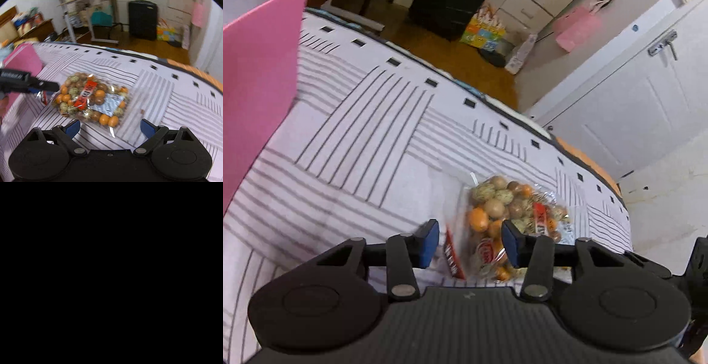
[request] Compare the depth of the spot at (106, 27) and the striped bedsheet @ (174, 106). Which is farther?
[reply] The spot at (106, 27)
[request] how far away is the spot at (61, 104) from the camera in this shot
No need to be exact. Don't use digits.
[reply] One hundred seventy millimetres
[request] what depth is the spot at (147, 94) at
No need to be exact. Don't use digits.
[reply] One hundred eighty millimetres
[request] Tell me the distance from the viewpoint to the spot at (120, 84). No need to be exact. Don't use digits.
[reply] Two hundred three millimetres
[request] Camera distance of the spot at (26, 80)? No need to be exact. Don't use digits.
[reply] One hundred four millimetres
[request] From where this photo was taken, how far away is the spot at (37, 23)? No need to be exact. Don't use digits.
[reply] Eight hundred eighteen millimetres
